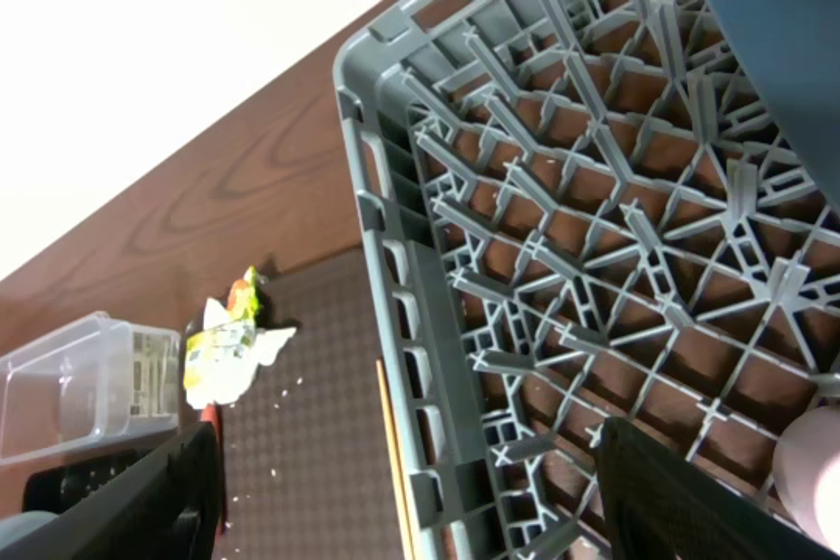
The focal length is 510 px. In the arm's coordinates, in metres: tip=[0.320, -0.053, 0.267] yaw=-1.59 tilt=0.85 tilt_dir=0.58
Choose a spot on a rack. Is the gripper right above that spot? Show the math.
Rack: pixel (546, 311)
Where the gripper would land: (645, 421)
Error right in the image ~ -0.055 m
Error up in the image ~ 0.072 m
Image right, in the arm's axes = (cos(yaw), sin(yaw)) = (cos(-1.59), sin(-1.59)) = (-0.019, -1.000)
Image up, in the arm's axes = (-sin(yaw), cos(yaw)) = (1.000, -0.019)
Move = error right * image right + error up * image up = -0.055 * (-0.019, -1.000) + 0.072 * (1.000, -0.019) = (0.073, 0.054) m
New position = tip + move = (0.320, -0.053) + (0.073, 0.054) = (0.393, 0.001) m
Distance to move = sqrt(0.073**2 + 0.054**2) = 0.091 m
Lined up (within 0.02 m)? 0.091 >= 0.02, so no
